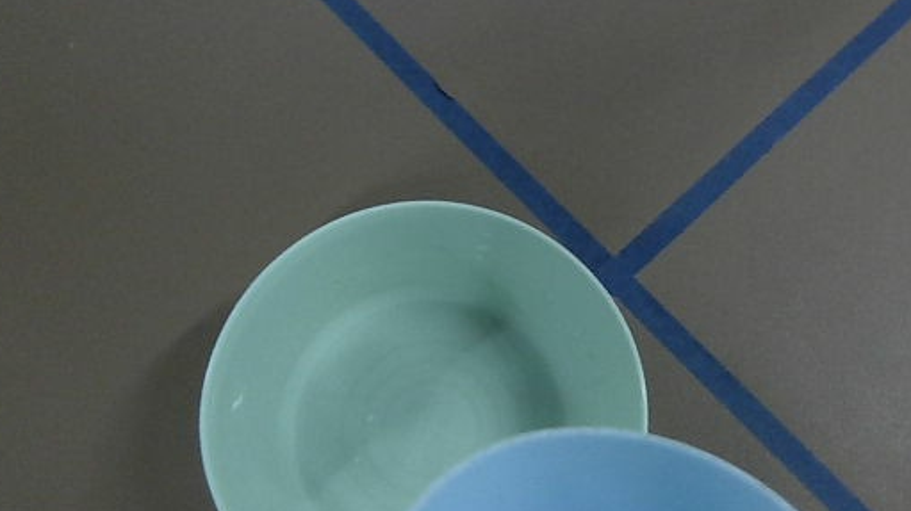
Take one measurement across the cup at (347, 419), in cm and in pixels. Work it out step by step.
True size ≈ 12.0 cm
Endpoints: (218, 508), (578, 262)
Size in the image = √((578 - 218)² + (508 - 262)²) = 436 px
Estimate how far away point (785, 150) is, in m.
0.312
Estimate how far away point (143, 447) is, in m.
0.257
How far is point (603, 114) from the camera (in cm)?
31.2
